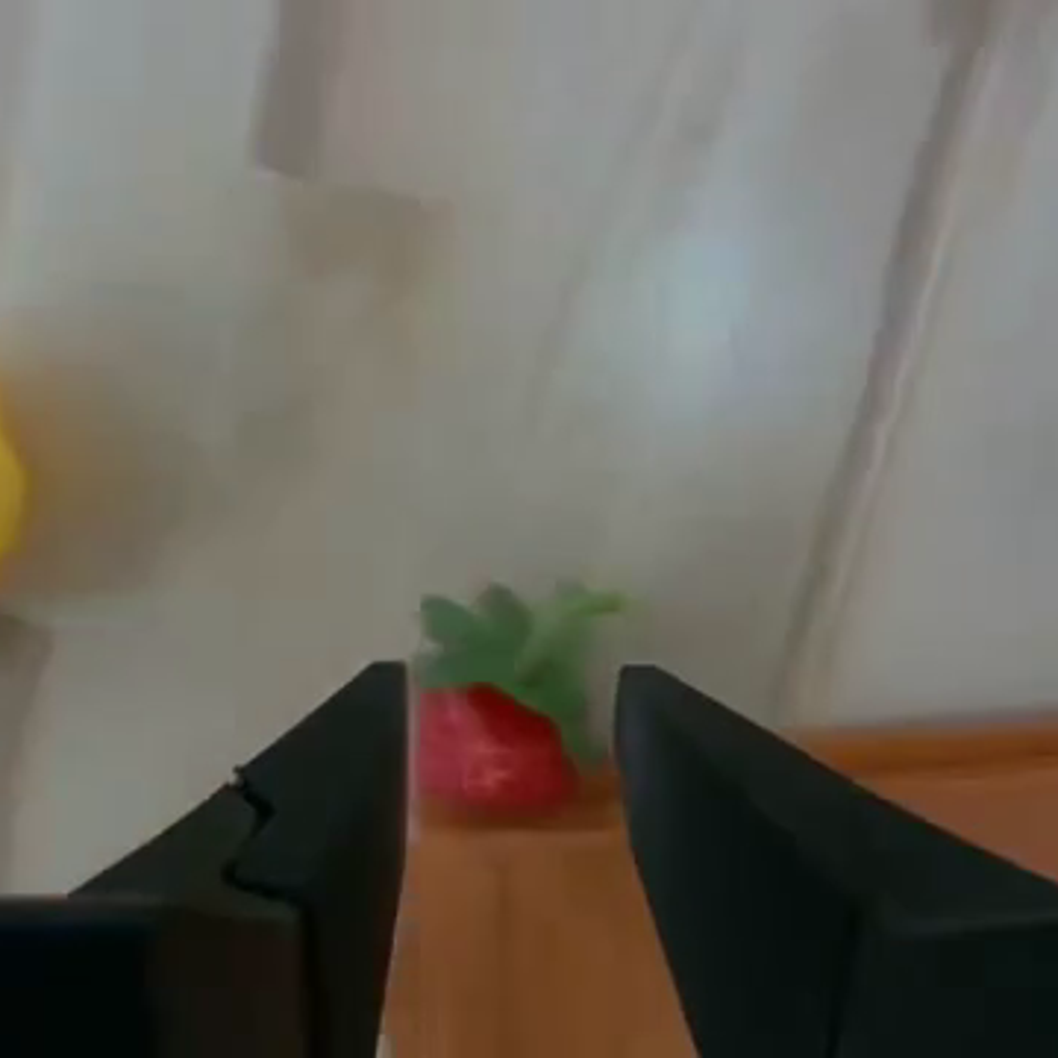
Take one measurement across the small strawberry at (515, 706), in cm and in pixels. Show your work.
Physical span ~ 4.1 cm
Edge pixels: (509, 812), (522, 601)
Span in the image = sqrt((522 - 509)**2 + (812 - 601)**2) = 211 px
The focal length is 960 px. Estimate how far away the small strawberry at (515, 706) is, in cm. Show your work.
Distance from the camera = focal length * physical span / span in the image = 960 * 4.1 / 211 = 18.7 cm
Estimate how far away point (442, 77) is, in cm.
16.9
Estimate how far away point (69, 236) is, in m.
0.179
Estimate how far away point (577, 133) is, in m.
0.169
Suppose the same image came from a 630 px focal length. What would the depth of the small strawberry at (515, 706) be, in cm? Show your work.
Distance from the camera = focal length * physical span / span in the image = 630 * 4.1 / 211 = 12.2 cm
